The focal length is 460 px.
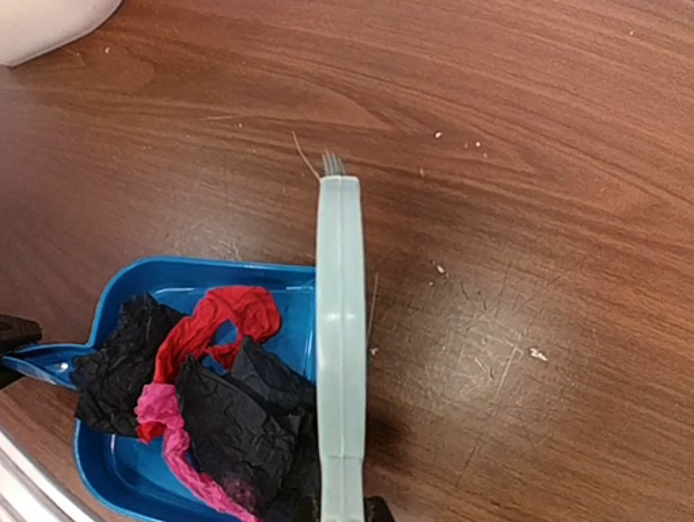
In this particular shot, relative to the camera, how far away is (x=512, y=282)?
211 mm

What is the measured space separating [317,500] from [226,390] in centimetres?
9.0

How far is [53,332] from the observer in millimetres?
249

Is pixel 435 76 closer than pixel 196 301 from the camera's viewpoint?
No

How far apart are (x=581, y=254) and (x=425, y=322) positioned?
86 mm

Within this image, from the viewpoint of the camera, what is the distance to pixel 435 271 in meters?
0.219

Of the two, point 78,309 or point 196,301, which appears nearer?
point 196,301

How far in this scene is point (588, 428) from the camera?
0.183m

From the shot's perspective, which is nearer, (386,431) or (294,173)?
(386,431)

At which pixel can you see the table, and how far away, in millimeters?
(545, 154), 226 millimeters

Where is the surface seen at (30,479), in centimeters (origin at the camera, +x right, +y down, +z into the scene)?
(-20.1, 13.8, 22.2)

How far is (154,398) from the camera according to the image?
0.525 ft

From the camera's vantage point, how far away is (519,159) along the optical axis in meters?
0.228

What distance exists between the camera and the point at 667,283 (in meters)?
0.194

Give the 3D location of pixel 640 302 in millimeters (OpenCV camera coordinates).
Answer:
(145, 19, 195)

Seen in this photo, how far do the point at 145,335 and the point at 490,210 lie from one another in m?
0.171

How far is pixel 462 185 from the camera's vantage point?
0.752 feet

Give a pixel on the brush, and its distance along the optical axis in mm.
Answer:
(340, 305), 90 mm

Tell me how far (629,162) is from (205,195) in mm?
240
